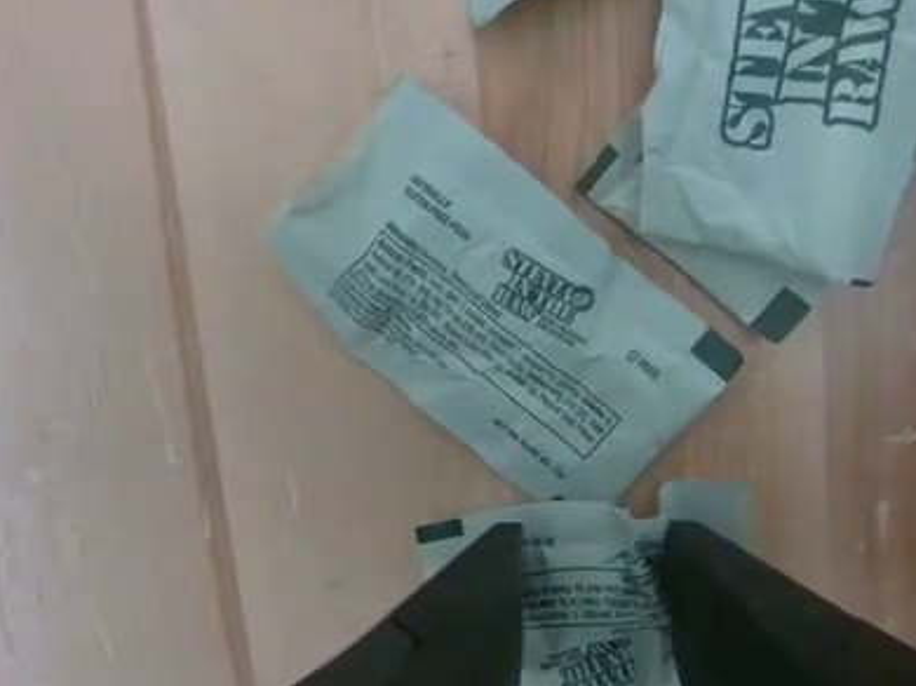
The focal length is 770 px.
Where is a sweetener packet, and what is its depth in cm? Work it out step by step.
Pixel: (461, 283)
Opposite edges: (332, 170), (661, 450)
Size in the image = sqrt((661 - 332)^2 + (450 - 170)^2) = 432 px
Actual size ≈ 5.9 cm
Depth = focal length * actual size / size in the image = 770 * 5.9 / 432 = 10.5 cm
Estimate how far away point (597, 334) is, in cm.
10.3
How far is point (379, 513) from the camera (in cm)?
11.2
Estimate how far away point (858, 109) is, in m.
0.090
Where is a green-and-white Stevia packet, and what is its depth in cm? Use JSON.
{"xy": [790, 97], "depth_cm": 9.1}
